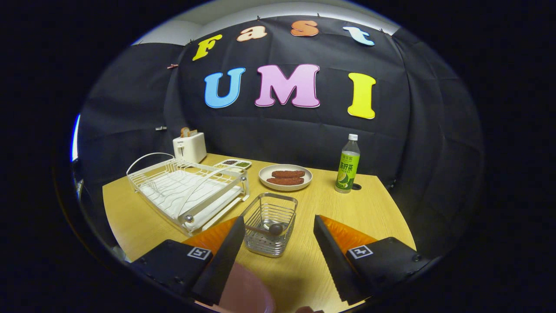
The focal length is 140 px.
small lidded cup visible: False.
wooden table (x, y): <369, 208>
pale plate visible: True.
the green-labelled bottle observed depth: 39 centimeters.
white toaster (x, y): <190, 147>
